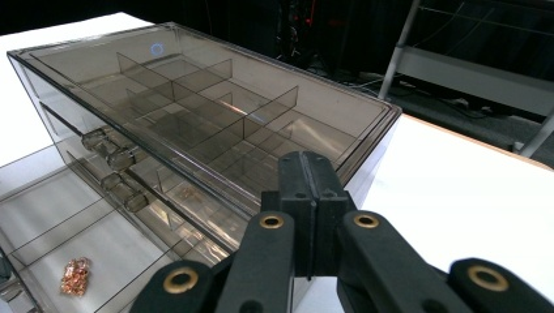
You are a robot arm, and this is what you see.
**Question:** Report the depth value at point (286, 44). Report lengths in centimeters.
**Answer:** Roughly 188.7 cm.

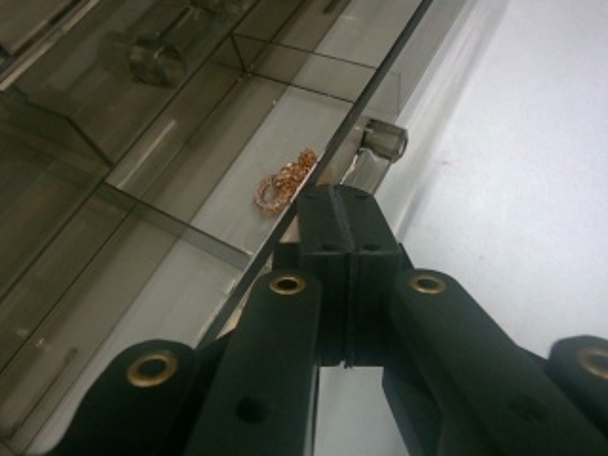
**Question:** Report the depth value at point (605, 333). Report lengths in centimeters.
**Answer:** Roughly 10.1 cm.

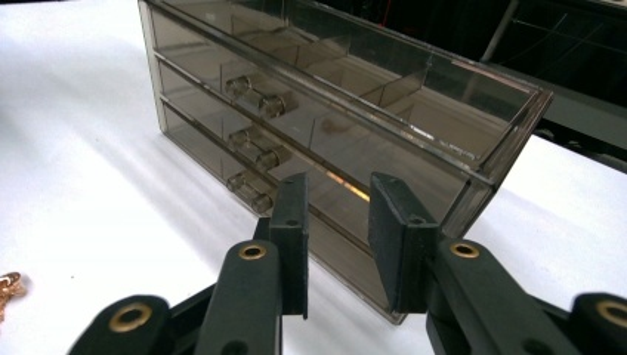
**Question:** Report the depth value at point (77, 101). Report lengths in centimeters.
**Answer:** Roughly 29.1 cm.

